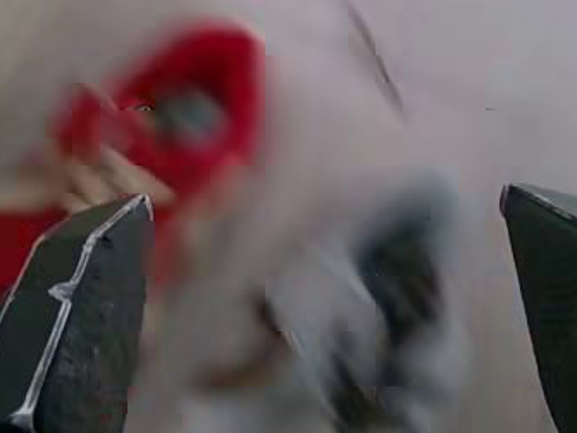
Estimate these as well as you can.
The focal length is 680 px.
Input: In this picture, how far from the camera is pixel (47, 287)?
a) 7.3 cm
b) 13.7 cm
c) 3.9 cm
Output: a
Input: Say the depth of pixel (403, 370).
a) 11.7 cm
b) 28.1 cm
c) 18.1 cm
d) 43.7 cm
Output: c
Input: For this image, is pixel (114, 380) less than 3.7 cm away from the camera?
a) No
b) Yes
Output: a
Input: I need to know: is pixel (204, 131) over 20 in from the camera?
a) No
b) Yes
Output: a
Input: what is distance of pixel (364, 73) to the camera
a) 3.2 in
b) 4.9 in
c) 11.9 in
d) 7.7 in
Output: c
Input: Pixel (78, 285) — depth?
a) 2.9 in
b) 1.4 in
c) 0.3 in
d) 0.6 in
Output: a
